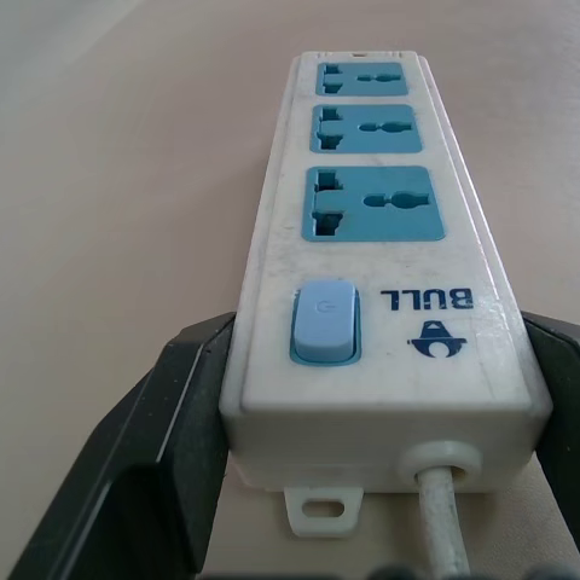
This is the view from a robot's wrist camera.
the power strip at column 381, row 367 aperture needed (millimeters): 60
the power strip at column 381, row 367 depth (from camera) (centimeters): 8.3
